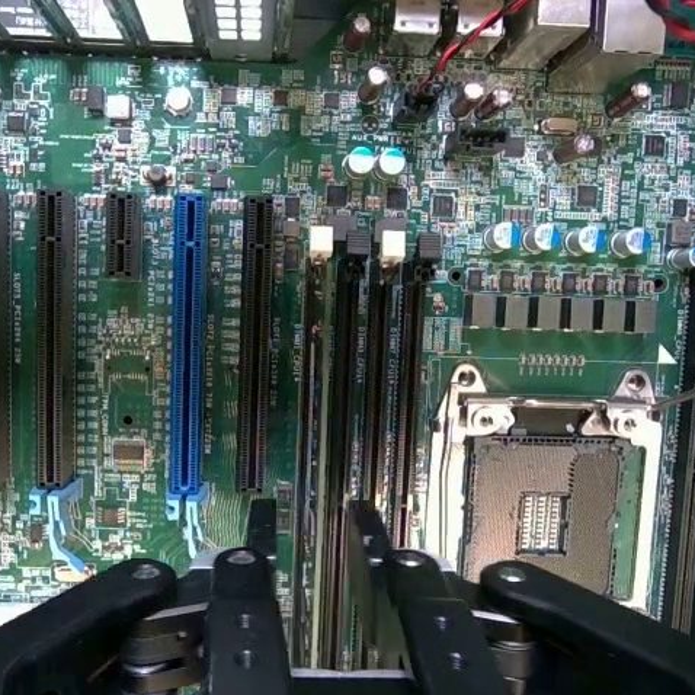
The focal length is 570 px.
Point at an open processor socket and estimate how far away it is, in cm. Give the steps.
Location: (545, 502)
Edge pixels: (430, 482), (656, 490)
Span in pixels = √((656 − 430)² + (490 − 482)²) = 226 px
Physical span ≈ 7.6 cm
Depth = focal length × physical span / span in pixels = 570 × 7.6 / 226 = 19.2 cm
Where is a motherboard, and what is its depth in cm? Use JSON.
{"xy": [140, 144], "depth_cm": 17.6}
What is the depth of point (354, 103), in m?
0.18
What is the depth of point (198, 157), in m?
0.18
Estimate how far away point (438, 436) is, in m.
0.18
